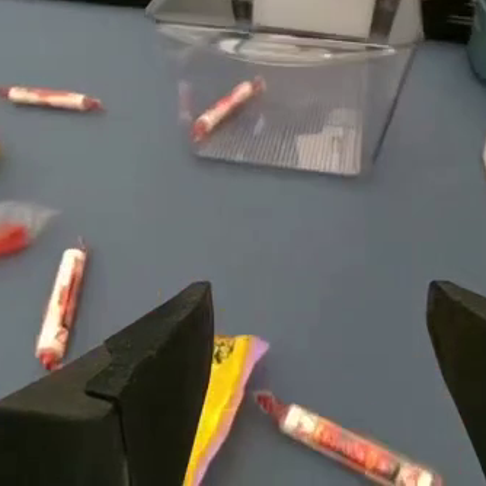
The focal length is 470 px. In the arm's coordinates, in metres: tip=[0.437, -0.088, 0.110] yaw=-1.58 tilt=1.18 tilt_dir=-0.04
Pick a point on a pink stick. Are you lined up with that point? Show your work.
Pink stick: at (344, 443)
Spot straight below the gripper: below the picture
Error right in the picture ≈ 0.025 m
Error up in the picture ≈ 0.015 m
Picture right, in the arm's axes = (cos(yaw), sin(yaw)) = (cos(-1.58), sin(-1.58)) = (-0.009, -1.000)
Picture up, in the arm's axes = (-sin(yaw), cos(yaw)) = (1.000, -0.009)
Move = error right · picture right + error up · picture up = 0.025 · (-0.009, -1.000) + 0.015 · (1.000, -0.009) = (0.015, -0.025) m
Goal = tip + move = (0.437, -0.088) + (0.015, -0.025) = (0.452, -0.113) m
Distance to move = √(0.015² + (-0.025)²) = 0.029 m
Lined up (within 0.02 m)? 0.029 ≥ 0.02, so no
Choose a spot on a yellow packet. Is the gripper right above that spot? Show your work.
Yellow packet: at (223, 384)
Spot straight below the gripper: below the picture
Error right in the picture ≈ -0.026 m
Error up in the picture ≈ 0.034 m
Picture right, in the arm's axes = (cos(yaw), sin(yaw)) = (cos(-1.58), sin(-1.58)) = (-0.009, -1.000)
Picture up, in the arm's axes = (-sin(yaw), cos(yaw)) = (1.000, -0.009)
Move = error right · picture right + error up · picture up = -0.026 · (-0.009, -1.000) + 0.034 · (1.000, -0.009) = (0.034, 0.026) m
Goal = tip + move = (0.437, -0.088) + (0.034, 0.026) = (0.471, -0.062) m
Distance to move = √(0.034² + 0.026²) = 0.043 m
Lined up (within 0.02 m)? 0.043 ≥ 0.02, so no
